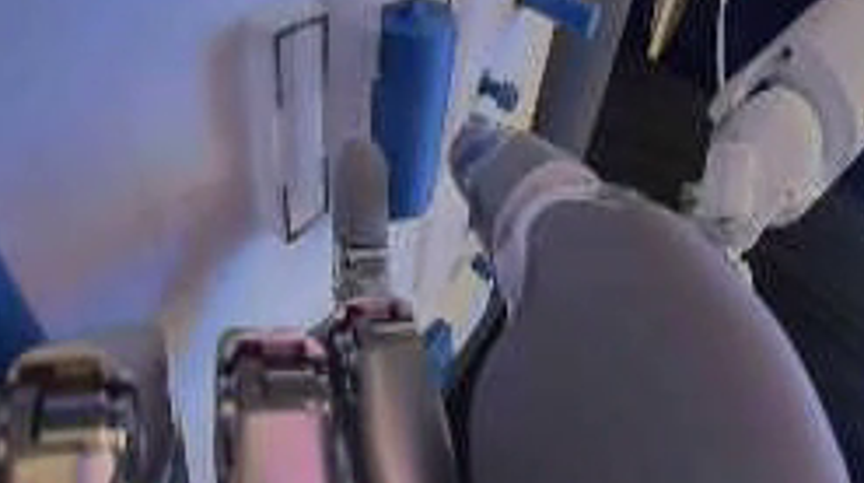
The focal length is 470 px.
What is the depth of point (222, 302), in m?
0.138
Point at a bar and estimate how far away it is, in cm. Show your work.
Pixel: (411, 92)
Edge pixels: (371, 102), (447, 109)
Apparent size = √((447 - 371)² + (109 - 102)²) = 76 px
Actual size ≈ 2.5 cm
Distance = focal length × actual size / apparent size = 470 × 2.5 / 76 = 15.5 cm
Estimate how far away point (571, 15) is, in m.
0.222
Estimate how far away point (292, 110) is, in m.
0.118
